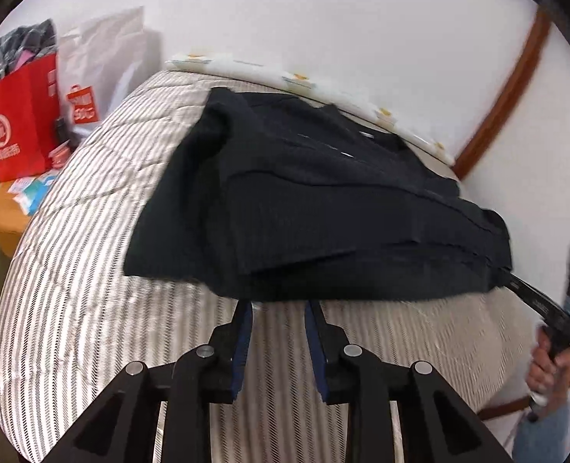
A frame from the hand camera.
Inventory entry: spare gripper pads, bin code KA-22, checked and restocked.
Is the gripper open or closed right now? The gripper is open.
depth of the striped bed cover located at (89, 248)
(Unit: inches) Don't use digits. five inches
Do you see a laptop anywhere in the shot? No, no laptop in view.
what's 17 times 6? It's 102.
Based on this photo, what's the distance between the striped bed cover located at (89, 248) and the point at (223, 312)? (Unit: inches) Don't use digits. four inches
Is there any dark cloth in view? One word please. Yes
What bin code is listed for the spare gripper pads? The spare gripper pads are listed under bin code KA-22.
